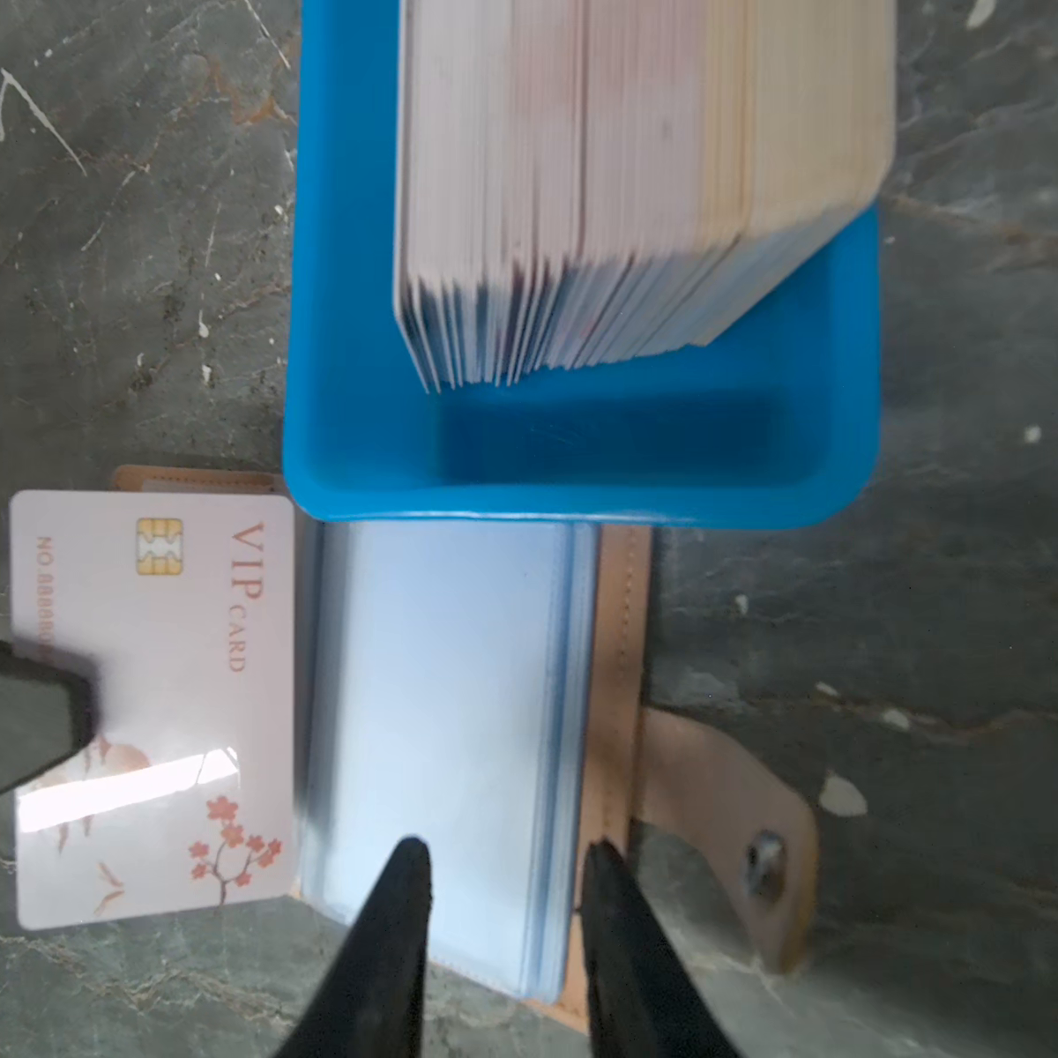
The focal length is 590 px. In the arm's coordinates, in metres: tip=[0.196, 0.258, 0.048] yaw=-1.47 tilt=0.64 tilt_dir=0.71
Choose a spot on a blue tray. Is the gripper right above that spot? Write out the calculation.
Blue tray: pixel (577, 439)
Going straight down, the gripper lands at: (579, 794)
Offset right in the picture ~ -0.001 m
Offset up in the picture ~ 0.071 m
Picture right, in the arm's axes = (cos(yaw), sin(yaw)) = (cos(-1.47), sin(-1.47)) = (0.101, -0.995)
Picture up, in the arm's axes = (-sin(yaw), cos(yaw)) = (0.995, 0.101)
Move = offset right * picture right + offset up * picture up = -0.001 * (0.101, -0.995) + 0.071 * (0.995, 0.101) = (0.071, 0.008) m
New position = tip + move = (0.196, 0.258) + (0.071, 0.008) = (0.267, 0.266) m
Length of the move = sqrt(0.071**2 + 0.008**2) = 0.071 m
Lined up (within 0.02 m)? 0.071 >= 0.02, so no
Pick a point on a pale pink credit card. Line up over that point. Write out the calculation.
Pale pink credit card: pixel (157, 706)
Going straight down, the gripper lands at: (579, 794)
Offset right in the picture ~ -0.082 m
Offset up in the picture ~ 0.016 m
Picture right, in the arm's axes = (cos(yaw), sin(yaw)) = (cos(-1.47), sin(-1.47)) = (0.101, -0.995)
Picture up, in the arm's axes = (-sin(yaw), cos(yaw)) = (0.995, 0.101)
Move = offset right * picture right + offset up * picture up = -0.082 * (0.101, -0.995) + 0.016 * (0.995, 0.101) = (0.008, 0.083) m
New position = tip + move = (0.196, 0.258) + (0.008, 0.083) = (0.204, 0.341) m
Length of the move = sqrt(0.008**2 + 0.083**2) = 0.083 m
Lined up before the move (within 0.02 m)? 0.083 >= 0.02, so no
